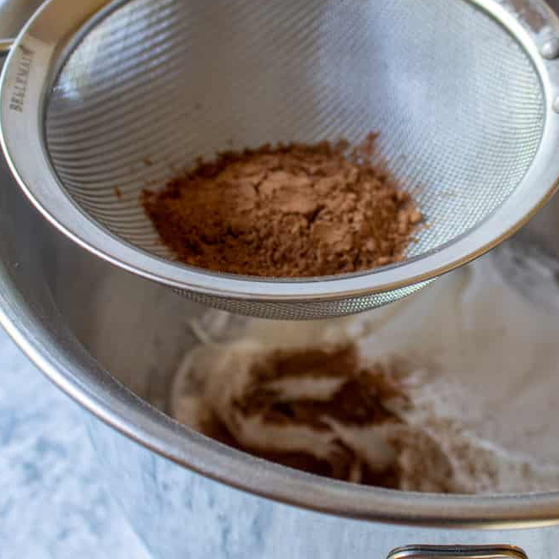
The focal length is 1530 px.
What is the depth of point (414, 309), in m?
0.42
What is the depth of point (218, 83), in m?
0.39
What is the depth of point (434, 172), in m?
0.38
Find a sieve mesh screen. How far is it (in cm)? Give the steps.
Location: (295, 84)
Edge pixels: (52, 89), (539, 84)
Size in pixels = √((539 - 52)² + (89 - 84)²) = 487 px
Real size ≈ 12.3 cm
Depth = focal length × real size / size in pixels = 1530 × 12.3 / 487 = 38.6 cm
